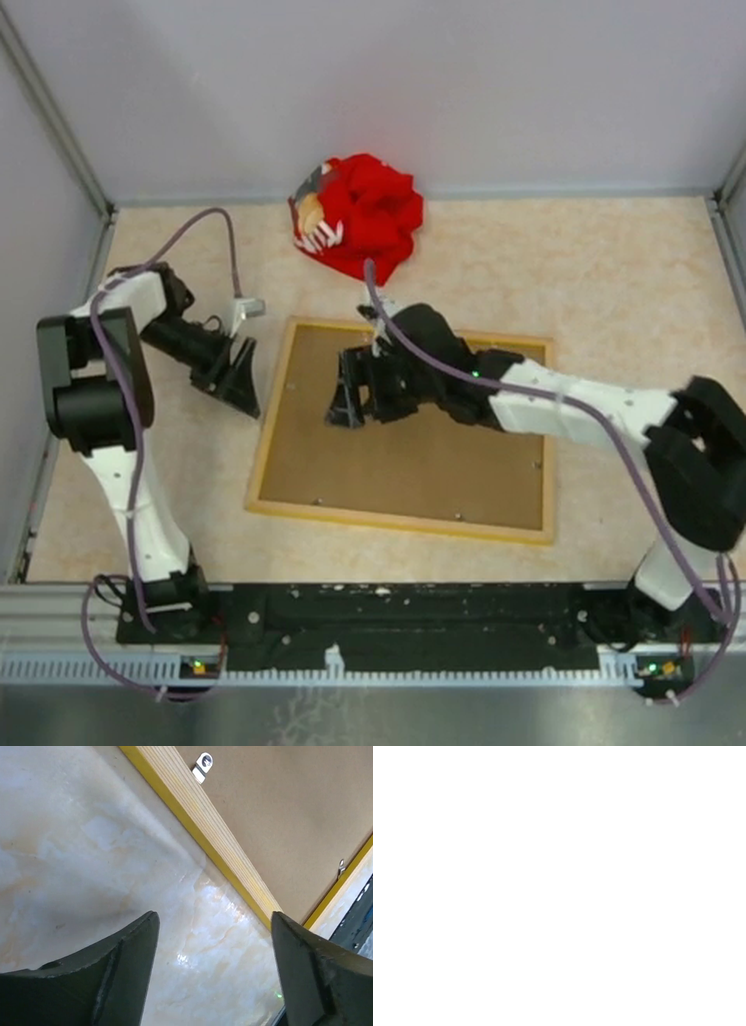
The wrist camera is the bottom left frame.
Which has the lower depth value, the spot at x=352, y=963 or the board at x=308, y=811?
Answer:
The spot at x=352, y=963, I think.
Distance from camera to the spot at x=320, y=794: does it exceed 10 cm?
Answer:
yep
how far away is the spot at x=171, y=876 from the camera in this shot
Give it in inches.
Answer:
The spot at x=171, y=876 sits about 6.4 in away.
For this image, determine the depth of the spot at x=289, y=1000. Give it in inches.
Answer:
Close to 4.3 in.
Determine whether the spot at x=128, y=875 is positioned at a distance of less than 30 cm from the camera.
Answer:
yep
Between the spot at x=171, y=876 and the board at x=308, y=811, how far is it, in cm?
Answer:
It comes to 12.9 cm.
